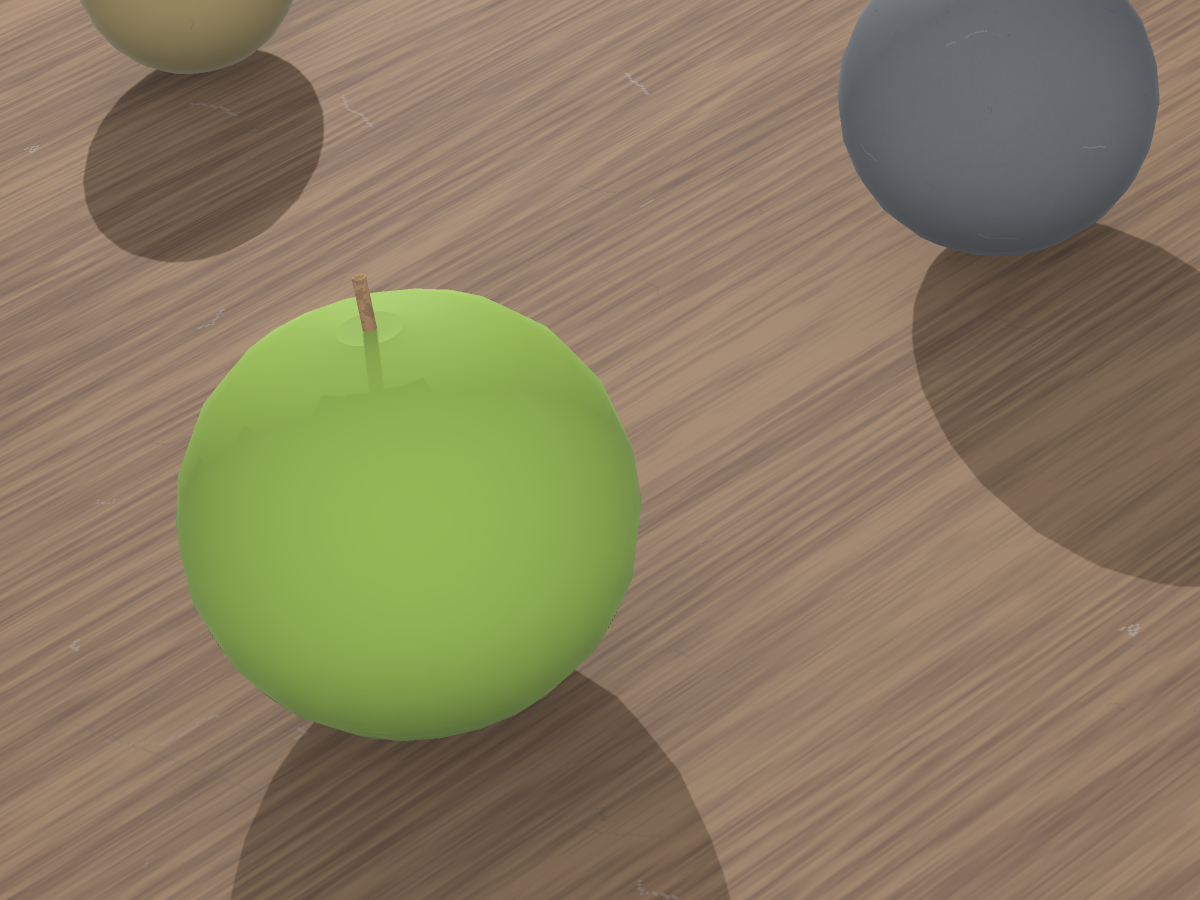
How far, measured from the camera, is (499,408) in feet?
1.991

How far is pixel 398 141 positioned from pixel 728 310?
0.128m

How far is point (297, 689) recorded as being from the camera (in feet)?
2.027

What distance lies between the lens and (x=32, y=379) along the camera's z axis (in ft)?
2.568

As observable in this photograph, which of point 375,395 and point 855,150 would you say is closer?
point 375,395

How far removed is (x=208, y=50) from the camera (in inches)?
34.81

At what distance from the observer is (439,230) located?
81.3 cm

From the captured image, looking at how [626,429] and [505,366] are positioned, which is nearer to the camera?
[505,366]

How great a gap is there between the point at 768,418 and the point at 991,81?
0.081 meters

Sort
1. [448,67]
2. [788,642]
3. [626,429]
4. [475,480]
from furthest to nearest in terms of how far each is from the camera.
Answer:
[448,67], [626,429], [788,642], [475,480]

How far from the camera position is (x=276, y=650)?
61.3 cm

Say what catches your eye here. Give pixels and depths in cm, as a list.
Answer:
- ball [998, 116]: 72.1 cm

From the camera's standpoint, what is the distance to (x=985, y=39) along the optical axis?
72.1 cm

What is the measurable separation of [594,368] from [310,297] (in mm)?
80

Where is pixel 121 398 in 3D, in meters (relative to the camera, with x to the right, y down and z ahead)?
(-0.102, -0.011, 0.769)

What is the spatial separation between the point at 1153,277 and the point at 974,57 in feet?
0.208

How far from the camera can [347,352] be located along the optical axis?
614 millimetres

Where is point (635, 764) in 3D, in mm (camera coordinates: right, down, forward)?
(6, 55, 629)
